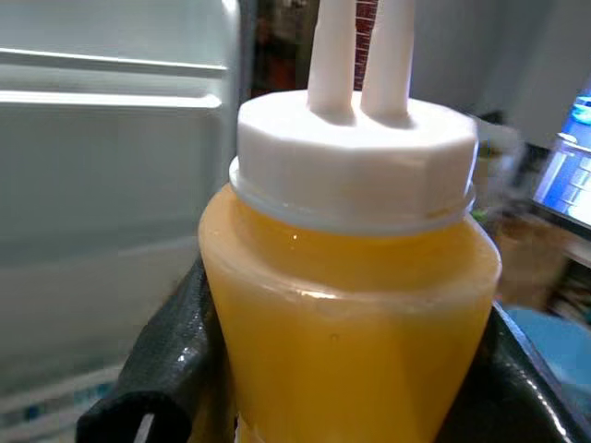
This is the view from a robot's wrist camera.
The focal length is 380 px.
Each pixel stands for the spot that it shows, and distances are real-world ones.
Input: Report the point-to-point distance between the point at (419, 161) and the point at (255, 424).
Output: approx. 5.5 centimeters
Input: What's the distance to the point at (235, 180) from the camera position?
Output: approx. 6.7 centimeters
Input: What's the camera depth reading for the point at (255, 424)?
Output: approx. 6.7 centimeters
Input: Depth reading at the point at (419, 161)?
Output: approx. 6.3 centimeters
